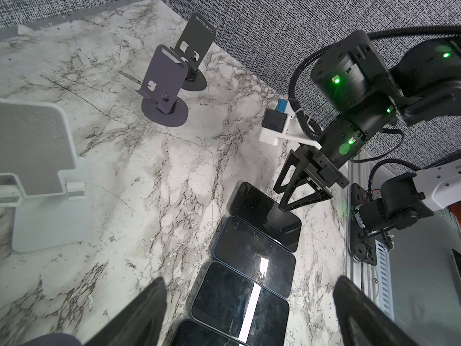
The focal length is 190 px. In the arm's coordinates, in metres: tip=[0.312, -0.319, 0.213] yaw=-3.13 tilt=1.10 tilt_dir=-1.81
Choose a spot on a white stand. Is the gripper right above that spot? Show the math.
White stand: at (22, 150)
Where the gripper would land: (178, 305)
Gap right in the image ≈ -0.174 m
Gap up in the image ≈ 0.110 m
Image right, in the arm's axes = (cos(yaw), sin(yaw)) = (cos(-3.13), sin(-3.13)) = (-1.000, -0.012)
Image up, in the arm's axes = (-sin(yaw), cos(yaw)) = (0.012, -1.000)
Move = gap right × image right + gap up × image up = -0.174 × (-1.000, -0.012) + 0.110 × (0.012, -1.000) = (0.175, -0.108) m
New position = tip + move = (0.312, -0.319) + (0.175, -0.108) = (0.487, -0.427) m
Length of the move = √(0.175² + (-0.108)²) = 0.206 m
Lined up (within 0.02 m)? 0.206 ≥ 0.02, so no
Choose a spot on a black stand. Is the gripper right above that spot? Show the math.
Black stand: at (197, 39)
Where the gripper would land: (178, 305)
Gap right in the image ≈ -0.056 m (measured in the arm's xy plane; from this camera angle, the point appears right of the landing spot)
Gap up in the image ≈ 0.414 m
Image right, in the arm's axes = (cos(yaw), sin(yaw)) = (cos(-3.13), sin(-3.13)) = (-1.000, -0.012)
Image up, in the arm's axes = (-sin(yaw), cos(yaw)) = (0.012, -1.000)
Move = gap right × image right + gap up × image up = -0.056 × (-1.000, -0.012) + 0.414 × (0.012, -1.000) = (0.061, -0.413) m
New position = tip + move = (0.312, -0.319) + (0.061, -0.413) = (0.373, -0.732) m
Length of the move = √(0.061² + (-0.413)²) = 0.417 m
Lined up (within 0.02 m)? 0.417 ≥ 0.02, so no
